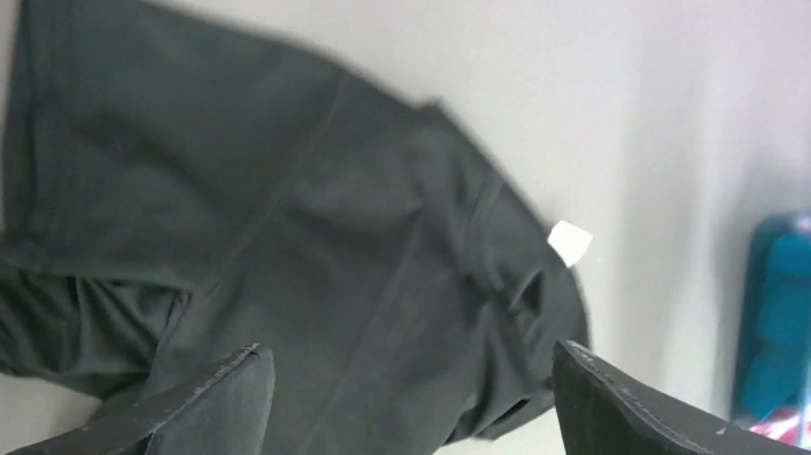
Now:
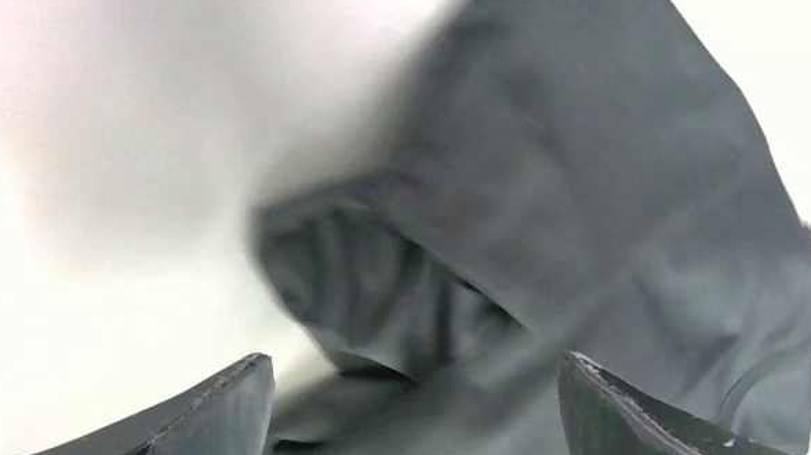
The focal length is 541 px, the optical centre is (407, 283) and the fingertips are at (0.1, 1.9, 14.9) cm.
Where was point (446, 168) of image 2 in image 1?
[54, 214]
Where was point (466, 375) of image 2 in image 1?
[166, 345]
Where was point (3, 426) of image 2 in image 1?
out of view
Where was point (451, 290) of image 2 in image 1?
[114, 293]
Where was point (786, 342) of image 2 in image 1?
[472, 191]
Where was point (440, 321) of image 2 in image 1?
[130, 320]
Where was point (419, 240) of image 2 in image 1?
[61, 272]
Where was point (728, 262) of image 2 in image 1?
[365, 161]
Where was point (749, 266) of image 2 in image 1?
[386, 155]
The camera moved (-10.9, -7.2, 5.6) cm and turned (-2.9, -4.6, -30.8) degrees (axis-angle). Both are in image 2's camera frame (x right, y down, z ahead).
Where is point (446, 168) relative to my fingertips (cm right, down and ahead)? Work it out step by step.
Match in image 1: (54, 214)
Lens distortion: small
With the camera's turn undone = (54, 214) rotated by (2.9, 4.6, 30.8) degrees = (194, 35)
Parallax in x = 194 - 446 = -252 px
Pixels from centre = 194 - 407 = -213 px
Depth = (focal length × move right - pixels from centre × move ahead) / parallax = (541 × (-10.9) - (-213) × 5.6) / (-252) = (-5896.9 - (-1192.8)) / (-252) = -4704.1 / (-252) = 18.7 cm
Right of the camera = (x - centre x) × depth / focal length = (446 - 407) × 18.7 / 541 = 1.3 cm
Down from the camera = (y - centre y) × depth / focal length = (168 - 283) × 18.7 / 541 = -4.0 cm
From the fingertips = (right, down, depth) - fingertips = (1.3, -4.0, 18.7) - (0.1, 1.9, 14.9) = (1.2, -5.9, 3.8) cm
Would the fingertips close on that exact spot? no
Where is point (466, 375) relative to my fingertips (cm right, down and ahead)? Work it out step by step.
Match in image 1: (166, 345)
Lens distortion: small
With the camera's turn undone = (166, 345) rotated by (2.9, 4.6, 30.8) degrees = (223, 200)
Parallax in x = 223 - 466 = -243 px
Pixels from centre = 223 - 407 = -184 px
Depth = (focal length × move right - pixels from centre × move ahead) / parallax = (541 × (-10.9) - (-184) × 5.6) / (-243) = (-5896.9 - (-1030.4)) / (-243) = -4866.5 / (-243) = 20.0 cm
Right of the camera = (x - centre x) × depth / focal length = (466 - 407) × 20.0 / 541 = 2.2 cm
Down from the camera = (y - centre y) × depth / focal length = (375 - 283) × 20.0 / 541 = 3.4 cm
From the fingertips = (right, down, depth) - fingertips = (2.2, 3.4, 20.0) - (0.1, 1.9, 14.9) = (2.1, 1.5, 5.1) cm
Would the fingertips close on that exact spot? no
